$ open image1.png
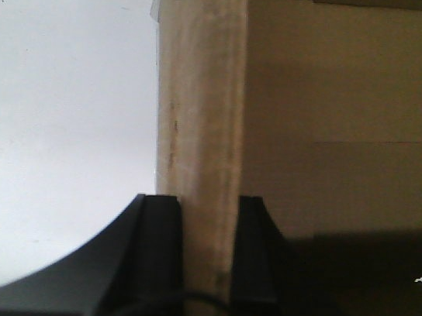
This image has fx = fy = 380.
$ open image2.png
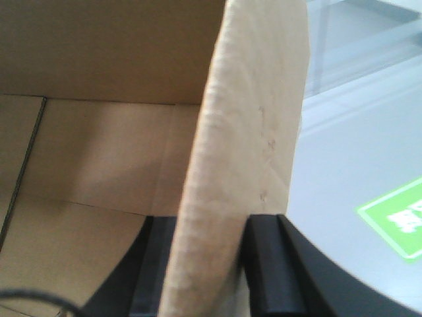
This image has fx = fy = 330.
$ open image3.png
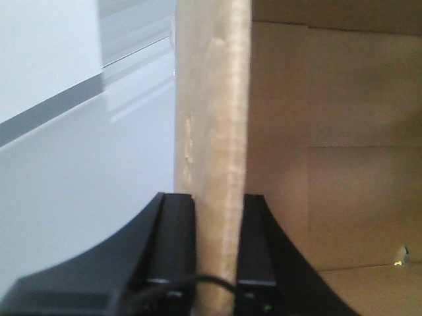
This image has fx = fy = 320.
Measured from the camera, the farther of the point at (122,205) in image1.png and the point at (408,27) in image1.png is the point at (122,205) in image1.png.
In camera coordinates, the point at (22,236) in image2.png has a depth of 37.7 cm.
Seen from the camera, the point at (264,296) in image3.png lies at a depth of 7.3 cm.
